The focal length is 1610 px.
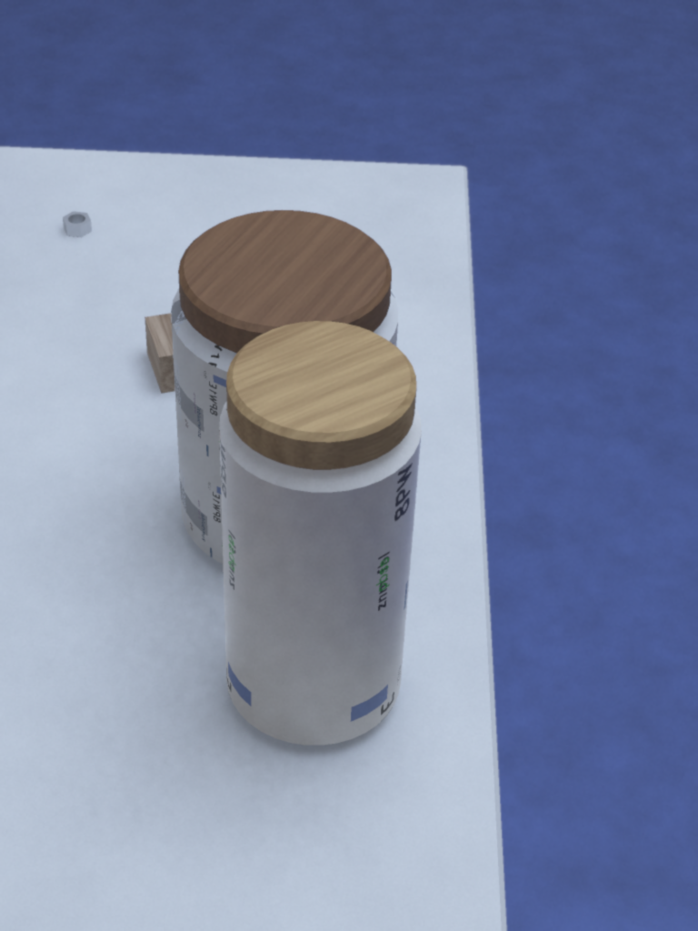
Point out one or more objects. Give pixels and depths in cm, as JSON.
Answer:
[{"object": "nut", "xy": [77, 224], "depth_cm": 80.8}]

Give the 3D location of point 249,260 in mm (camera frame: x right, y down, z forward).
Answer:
(-36, -74, 583)

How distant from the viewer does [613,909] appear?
1.43m

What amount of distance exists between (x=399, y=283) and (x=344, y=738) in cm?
29.0

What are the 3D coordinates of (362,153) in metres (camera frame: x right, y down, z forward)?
(0.020, -0.462, 2.378)

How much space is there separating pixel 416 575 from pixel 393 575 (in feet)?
0.37

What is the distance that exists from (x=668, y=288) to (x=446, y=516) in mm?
1549

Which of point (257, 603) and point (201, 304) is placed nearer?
point (257, 603)

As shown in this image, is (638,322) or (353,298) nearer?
(353,298)

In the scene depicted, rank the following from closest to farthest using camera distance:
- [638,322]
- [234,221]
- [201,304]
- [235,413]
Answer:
[235,413], [201,304], [234,221], [638,322]

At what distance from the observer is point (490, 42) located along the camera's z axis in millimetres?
2651

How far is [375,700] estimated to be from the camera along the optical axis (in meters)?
0.57

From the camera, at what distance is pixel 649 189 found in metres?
2.33

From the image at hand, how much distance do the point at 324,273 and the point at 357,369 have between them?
88 mm

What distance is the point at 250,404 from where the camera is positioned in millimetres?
486

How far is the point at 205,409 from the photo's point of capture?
58.6cm

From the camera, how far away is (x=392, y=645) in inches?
21.86

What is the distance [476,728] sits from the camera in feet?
1.92
